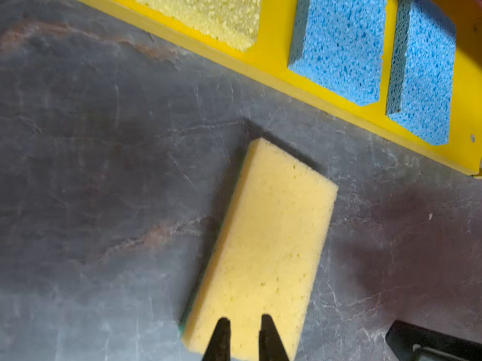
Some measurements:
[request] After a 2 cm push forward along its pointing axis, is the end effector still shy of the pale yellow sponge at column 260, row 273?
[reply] Yes.
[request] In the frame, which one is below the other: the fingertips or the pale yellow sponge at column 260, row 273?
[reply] The fingertips.
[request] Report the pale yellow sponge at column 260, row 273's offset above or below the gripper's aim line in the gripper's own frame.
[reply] Down: 2.7 cm.
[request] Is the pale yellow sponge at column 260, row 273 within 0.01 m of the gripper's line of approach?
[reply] No.
